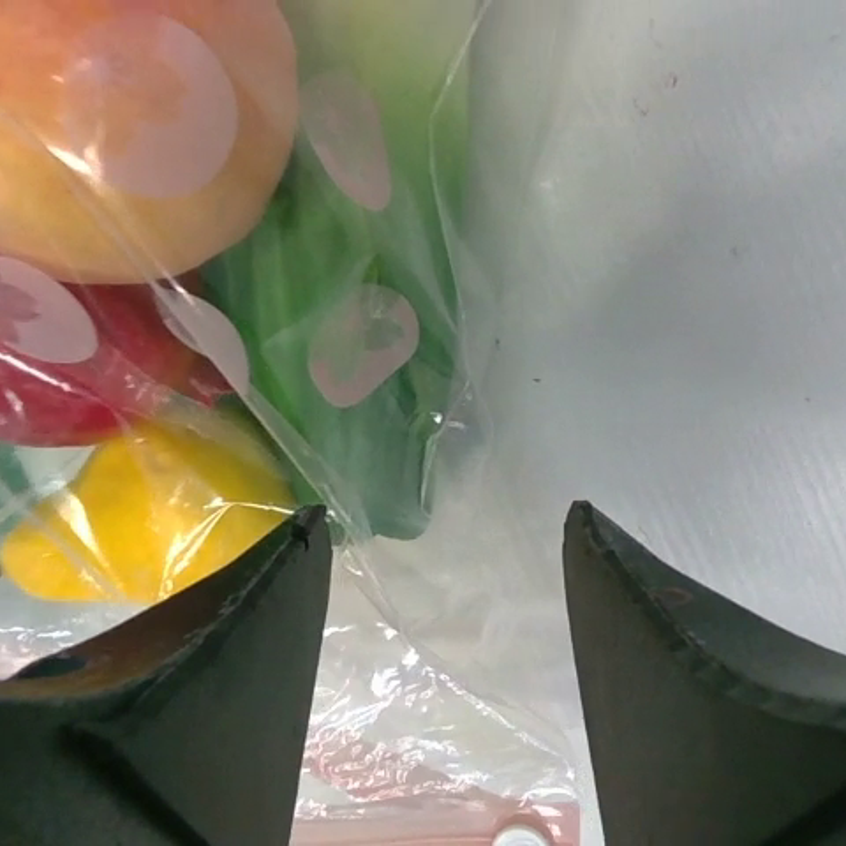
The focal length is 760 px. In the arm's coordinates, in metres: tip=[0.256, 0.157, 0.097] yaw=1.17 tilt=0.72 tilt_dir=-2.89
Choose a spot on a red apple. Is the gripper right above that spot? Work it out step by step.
Red apple: pixel (48, 360)
Spot straight below the gripper: (573, 396)
Gap right in the image ≈ -0.087 m
Gap up in the image ≈ 0.023 m
Image right, in the arm's axes = (cos(yaw), sin(yaw)) = (cos(1.17), sin(1.17)) = (0.390, 0.921)
Image up, in the arm's axes = (-sin(yaw), cos(yaw)) = (-0.921, 0.390)
Move = gap right × image right + gap up × image up = -0.087 × (0.390, 0.921) + 0.023 × (-0.921, 0.390) = (-0.055, -0.071) m
New position = tip + move = (0.256, 0.157) + (-0.055, -0.071) = (0.201, 0.086) m
Length of the move = √((-0.055)² + (-0.071)²) = 0.090 m
Lined up (within 0.02 m)? 0.090 ≥ 0.02, so no
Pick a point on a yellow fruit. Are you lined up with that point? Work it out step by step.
Yellow fruit: pixel (173, 501)
Spot straight below the gripper: (573, 396)
Gap right in the image ≈ -0.090 m
Gap up in the image ≈ -0.025 m
Image right, in the arm's axes = (cos(yaw), sin(yaw)) = (cos(1.17), sin(1.17)) = (0.390, 0.921)
Image up, in the arm's axes = (-sin(yaw), cos(yaw)) = (-0.921, 0.390)
Move = gap right × image right + gap up × image up = -0.090 × (0.390, 0.921) + (-0.025) × (-0.921, 0.390) = (-0.012, -0.093) m
New position = tip + move = (0.256, 0.157) + (-0.012, -0.093) = (0.244, 0.064) m
Length of the move = √((-0.012)² + (-0.093)²) = 0.094 m
Lined up (within 0.02 m)? 0.094 ≥ 0.02, so no
